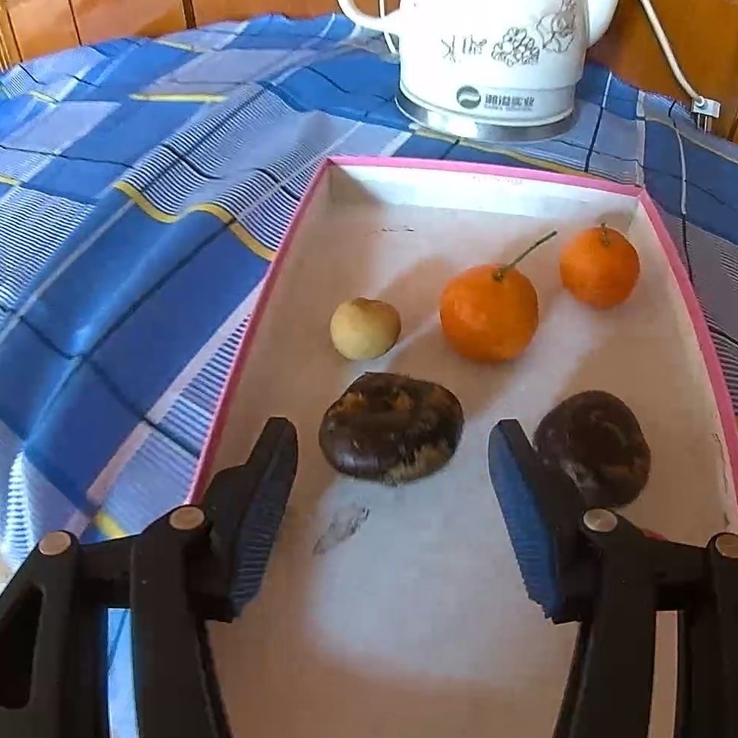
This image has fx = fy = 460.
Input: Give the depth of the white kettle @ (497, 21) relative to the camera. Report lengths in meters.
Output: 0.259 m
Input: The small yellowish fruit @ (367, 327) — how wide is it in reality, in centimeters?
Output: 2.8 cm
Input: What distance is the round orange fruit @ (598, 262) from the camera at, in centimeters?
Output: 19.3 cm
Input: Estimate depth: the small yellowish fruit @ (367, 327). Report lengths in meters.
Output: 0.181 m
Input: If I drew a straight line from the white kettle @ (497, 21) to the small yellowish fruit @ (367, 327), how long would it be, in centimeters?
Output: 22.6 cm
